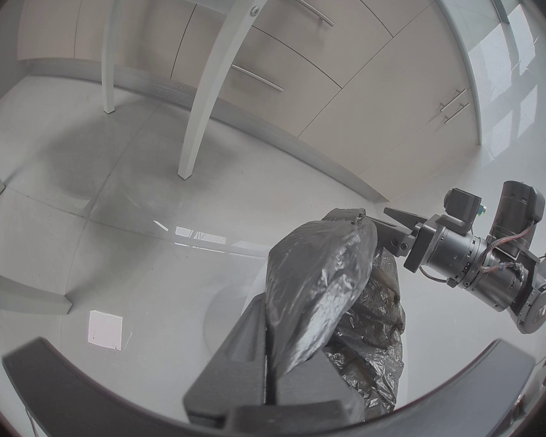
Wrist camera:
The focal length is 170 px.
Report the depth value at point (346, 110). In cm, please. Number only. 45.6
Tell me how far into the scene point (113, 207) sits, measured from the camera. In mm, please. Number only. 247
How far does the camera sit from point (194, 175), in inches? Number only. 15.3
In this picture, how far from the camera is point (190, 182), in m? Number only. 0.375
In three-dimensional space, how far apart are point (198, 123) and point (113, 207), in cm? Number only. 23.6
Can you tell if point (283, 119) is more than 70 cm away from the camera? No
